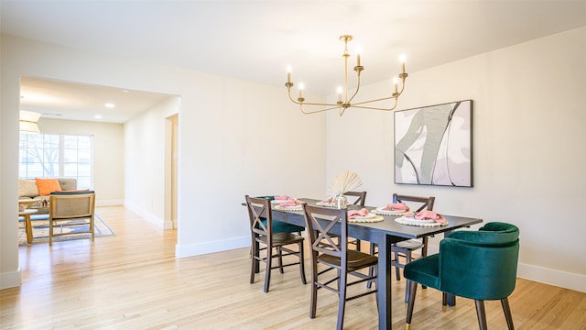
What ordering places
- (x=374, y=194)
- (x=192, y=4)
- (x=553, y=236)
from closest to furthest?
1. (x=192, y=4)
2. (x=553, y=236)
3. (x=374, y=194)

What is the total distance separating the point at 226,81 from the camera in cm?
461

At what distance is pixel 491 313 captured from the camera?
257 centimetres

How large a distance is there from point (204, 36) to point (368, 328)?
9.77ft

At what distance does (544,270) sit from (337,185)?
90.9 inches

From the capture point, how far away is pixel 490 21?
2822 mm

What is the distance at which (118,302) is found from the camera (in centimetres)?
278

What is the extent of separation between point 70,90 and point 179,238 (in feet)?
10.5

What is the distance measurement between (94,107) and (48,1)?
4.89 metres

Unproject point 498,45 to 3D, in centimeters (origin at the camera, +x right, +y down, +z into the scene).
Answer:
(219, -127, 339)

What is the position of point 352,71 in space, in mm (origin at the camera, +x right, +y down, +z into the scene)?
(823, -1275, 4371)

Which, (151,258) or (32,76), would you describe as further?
(151,258)

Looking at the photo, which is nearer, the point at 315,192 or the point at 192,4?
the point at 192,4

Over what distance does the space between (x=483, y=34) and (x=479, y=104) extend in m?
0.88

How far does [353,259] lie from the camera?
2.48 meters

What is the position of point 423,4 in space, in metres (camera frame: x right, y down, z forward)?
(1.02, -1.26, 2.50)

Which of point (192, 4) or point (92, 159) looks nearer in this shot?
point (192, 4)

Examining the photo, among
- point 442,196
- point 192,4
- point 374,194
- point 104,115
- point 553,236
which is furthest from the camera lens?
point 104,115

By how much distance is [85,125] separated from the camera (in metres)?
8.94

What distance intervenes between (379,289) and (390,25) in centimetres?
223

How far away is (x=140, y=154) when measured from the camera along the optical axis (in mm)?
7535

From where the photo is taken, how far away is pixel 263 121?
498cm

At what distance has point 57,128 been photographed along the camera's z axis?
852cm
